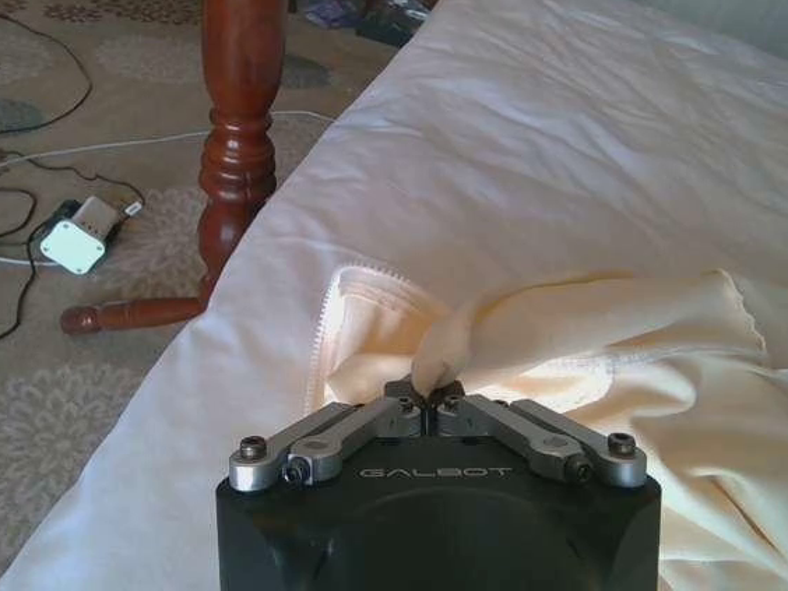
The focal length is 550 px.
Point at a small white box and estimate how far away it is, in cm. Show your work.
Position in the image: (74, 242)
Edge pixels: (65, 219), (103, 251)
Apparent size = sqrt((103 - 65)^2 + (251 - 219)^2) = 50 px
Actual size: about 9.4 cm
Depth = focal length * actual size / apparent size = 550 * 9.4 / 50 = 103.4 cm
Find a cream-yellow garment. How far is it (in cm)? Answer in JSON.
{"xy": [757, 465], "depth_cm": 23.2}
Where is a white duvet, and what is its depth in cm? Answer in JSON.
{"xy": [556, 133], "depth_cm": 62.7}
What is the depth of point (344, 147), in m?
0.507
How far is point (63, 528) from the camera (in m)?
0.211
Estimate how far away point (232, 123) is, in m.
0.681
